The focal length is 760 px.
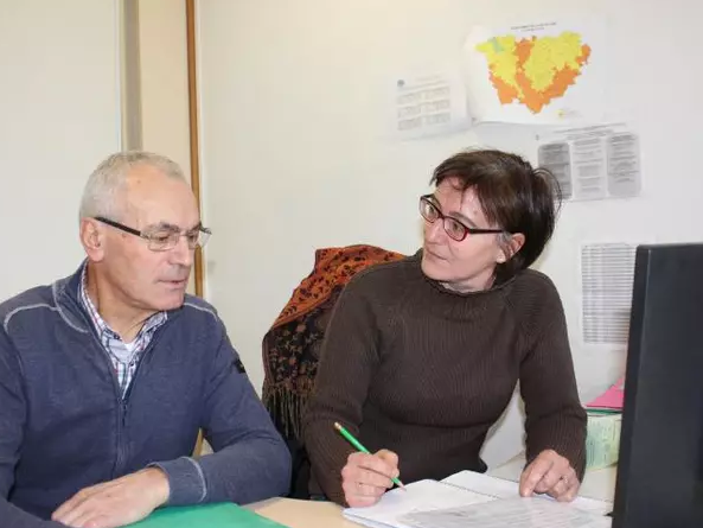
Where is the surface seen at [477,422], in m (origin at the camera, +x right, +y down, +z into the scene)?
(0.28, 0.36, 1.71)

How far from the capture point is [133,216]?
1.40 meters

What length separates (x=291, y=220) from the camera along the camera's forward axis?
9.60 feet

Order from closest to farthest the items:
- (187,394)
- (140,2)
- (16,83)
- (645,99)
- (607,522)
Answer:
1. (607,522)
2. (187,394)
3. (645,99)
4. (16,83)
5. (140,2)

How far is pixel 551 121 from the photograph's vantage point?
7.31ft

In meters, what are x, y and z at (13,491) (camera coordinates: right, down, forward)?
(-0.61, 0.41, 1.37)

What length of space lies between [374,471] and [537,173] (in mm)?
819

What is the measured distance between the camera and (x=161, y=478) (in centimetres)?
117

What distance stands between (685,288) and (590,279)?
5.01 feet

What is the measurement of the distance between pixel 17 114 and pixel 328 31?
1.13 meters

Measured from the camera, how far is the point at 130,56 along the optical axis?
2.89m

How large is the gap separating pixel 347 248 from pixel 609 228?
0.74 metres

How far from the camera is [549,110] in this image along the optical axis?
2229mm

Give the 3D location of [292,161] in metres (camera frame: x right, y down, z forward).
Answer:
(-0.23, -0.39, 2.92)

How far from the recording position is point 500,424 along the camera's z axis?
7.73 ft

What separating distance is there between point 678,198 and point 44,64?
2025mm

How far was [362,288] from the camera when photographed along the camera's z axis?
66.5 inches

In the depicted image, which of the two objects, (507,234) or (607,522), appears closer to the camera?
(607,522)

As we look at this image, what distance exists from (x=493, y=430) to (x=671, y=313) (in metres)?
1.74

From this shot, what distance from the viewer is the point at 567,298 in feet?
7.29

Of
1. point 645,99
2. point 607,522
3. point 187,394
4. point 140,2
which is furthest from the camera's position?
point 140,2

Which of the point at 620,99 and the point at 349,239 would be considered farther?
the point at 349,239

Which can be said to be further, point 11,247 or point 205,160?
point 205,160
